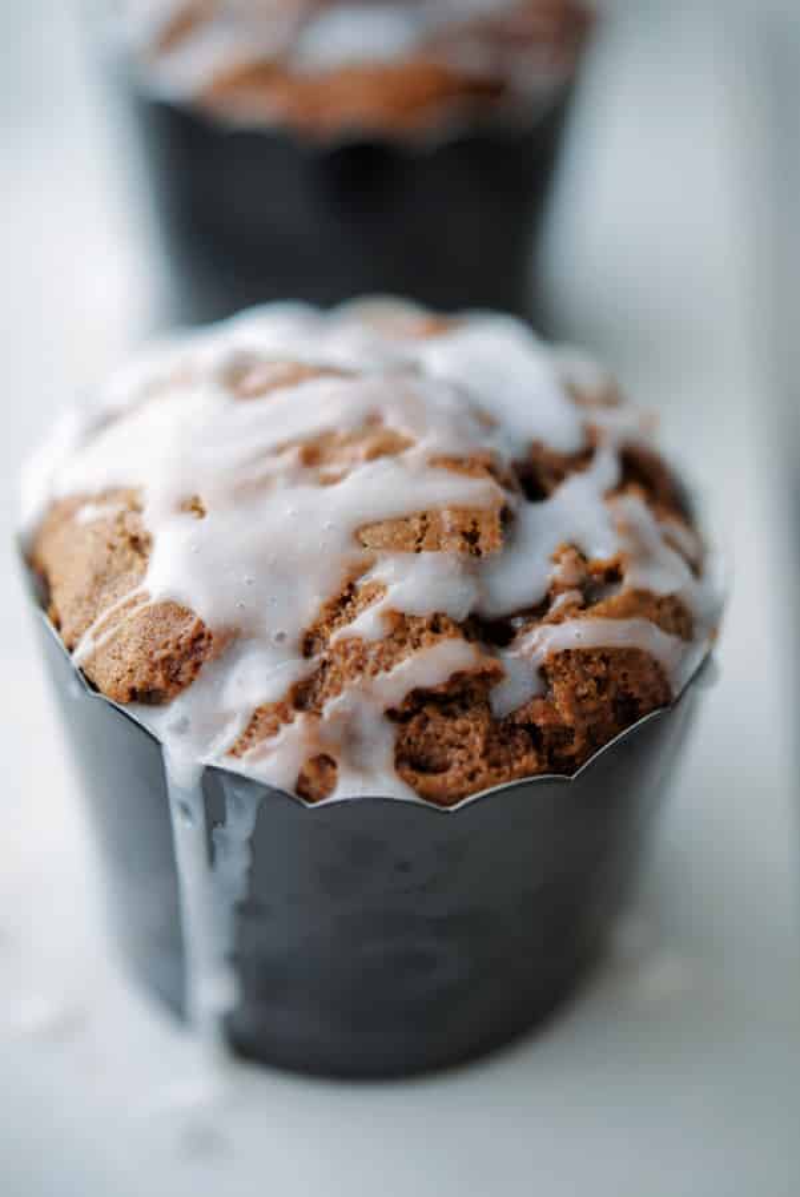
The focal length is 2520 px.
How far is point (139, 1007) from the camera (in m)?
0.288
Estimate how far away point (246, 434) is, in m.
0.269
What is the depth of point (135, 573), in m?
0.263
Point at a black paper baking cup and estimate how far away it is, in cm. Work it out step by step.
Position in the image: (378, 895)
Opposite edges: (107, 874), (618, 906)
Size in the image = sqrt((618 - 107)^2 + (906 - 874)^2) = 512 px
Actual size: about 5.4 cm
Depth = focal length * actual size / size in the image = 2520 * 5.4 / 512 = 26.6 cm
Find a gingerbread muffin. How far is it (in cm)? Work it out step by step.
Position in the image: (366, 673)
Opposite edges: (350, 306), (388, 1072)
Size in the image = sqrt((388 - 350)^2 + (1072 - 306)^2) = 767 px
Actual size: about 8.0 cm
Depth = focal length * actual size / size in the image = 2520 * 8.0 / 767 = 26.3 cm
